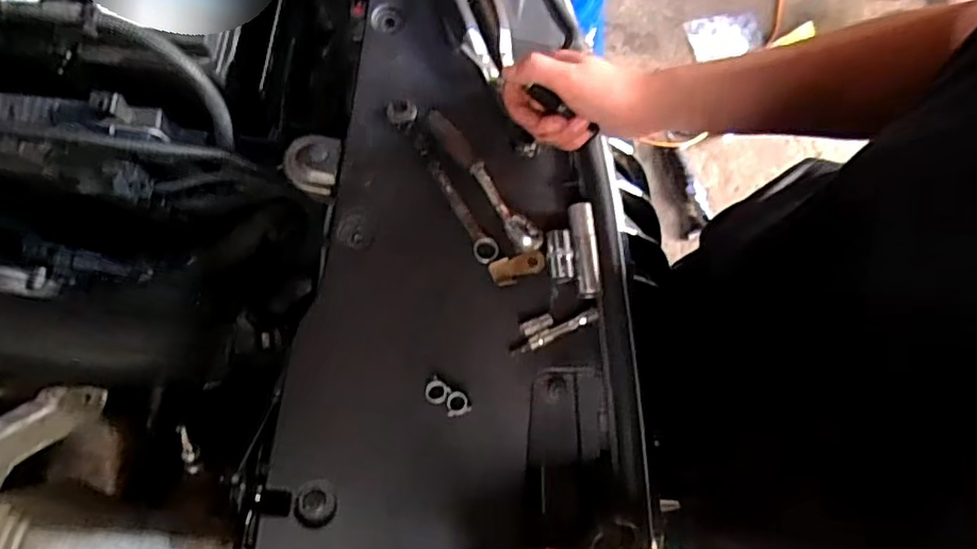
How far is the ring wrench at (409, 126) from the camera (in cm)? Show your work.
Opposite edges: (394, 100), (494, 259)
True size across the line of sight ≈ 15.9 cm
Size in pixels = sqrt((494 - 394)^2 + (259 - 100)^2) = 188 px
Focal length ≈ 620 px
Distance from the camera = focal length * true size / size in pixels = 620 * 15.9 / 188 = 52.4 cm
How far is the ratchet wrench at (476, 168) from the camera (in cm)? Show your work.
Opposite edges: (427, 113), (537, 249)
True size across the line of sight ≈ 14.6 cm
Size in pixels = sqrt((537 - 427)^2 + (249 - 113)^2) = 175 px
Distance from the camera = focal length * true size / size in pixels = 620 * 14.6 / 175 = 51.7 cm
